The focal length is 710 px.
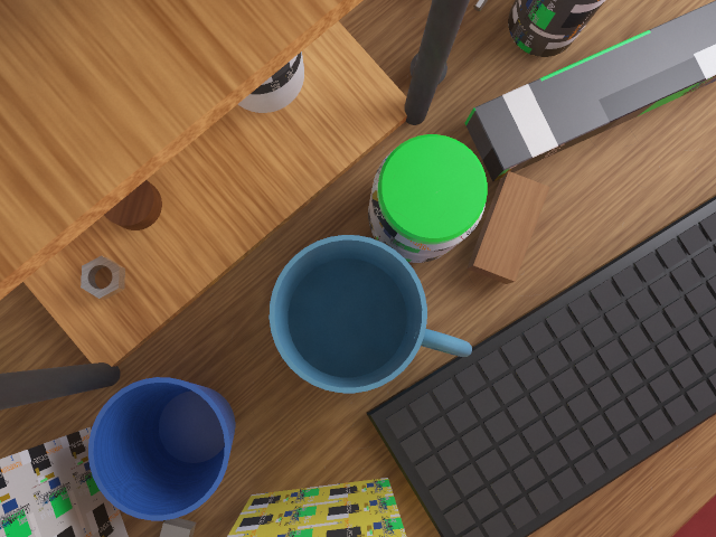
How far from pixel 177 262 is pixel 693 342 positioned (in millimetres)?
369

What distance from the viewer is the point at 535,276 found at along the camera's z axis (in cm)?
52.2

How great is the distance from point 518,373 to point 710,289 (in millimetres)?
153

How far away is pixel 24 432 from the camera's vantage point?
1.655ft

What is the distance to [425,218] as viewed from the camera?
0.423 metres

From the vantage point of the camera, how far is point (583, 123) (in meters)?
0.496

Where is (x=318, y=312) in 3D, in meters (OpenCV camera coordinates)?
(-0.029, 0.032, 0.513)

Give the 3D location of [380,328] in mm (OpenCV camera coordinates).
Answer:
(16, 43, 512)

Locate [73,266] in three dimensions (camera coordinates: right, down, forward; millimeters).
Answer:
(-201, -1, 503)

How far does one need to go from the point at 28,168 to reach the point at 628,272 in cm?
40.4

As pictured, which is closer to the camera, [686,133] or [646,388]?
[646,388]

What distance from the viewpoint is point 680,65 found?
19.74 inches

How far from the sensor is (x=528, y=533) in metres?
0.491

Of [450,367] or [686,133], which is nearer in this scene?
[450,367]

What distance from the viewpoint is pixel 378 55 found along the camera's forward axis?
1.758ft

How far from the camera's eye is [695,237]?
0.510 metres

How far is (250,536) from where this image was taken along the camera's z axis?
0.393 meters

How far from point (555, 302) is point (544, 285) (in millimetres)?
19

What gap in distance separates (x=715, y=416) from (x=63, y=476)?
447mm

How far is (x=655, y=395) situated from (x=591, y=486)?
0.078 metres
